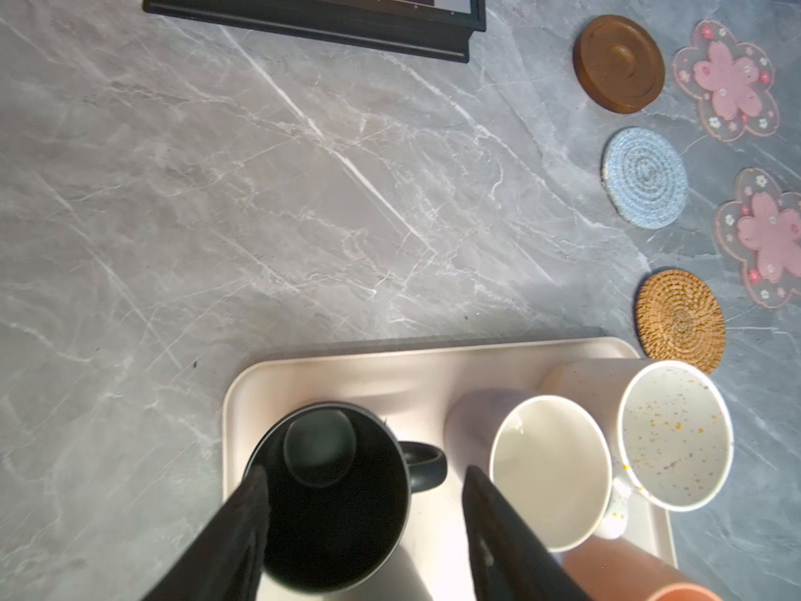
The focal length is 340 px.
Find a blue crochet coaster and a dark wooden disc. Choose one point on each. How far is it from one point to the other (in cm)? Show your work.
Blue crochet coaster: at (643, 170), depth ≈ 36.5 cm
Dark wooden disc: at (620, 65), depth ≈ 38.2 cm
Offset in the image plane ≈ 11.7 cm
Depth offset = 38.2 - 36.5 = 1.7 cm
Straight-line distance = sqrt(offset in the image plane^2 + depth offset^2) = sqrt(11.7^2 + 1.7^2) = 11.8 cm
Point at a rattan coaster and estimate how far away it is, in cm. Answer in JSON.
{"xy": [680, 320], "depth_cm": 34.6}
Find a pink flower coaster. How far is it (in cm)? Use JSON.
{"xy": [723, 69], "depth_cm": 41.4}
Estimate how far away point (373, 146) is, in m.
0.32
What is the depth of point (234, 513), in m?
0.08
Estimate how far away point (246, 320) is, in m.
0.28
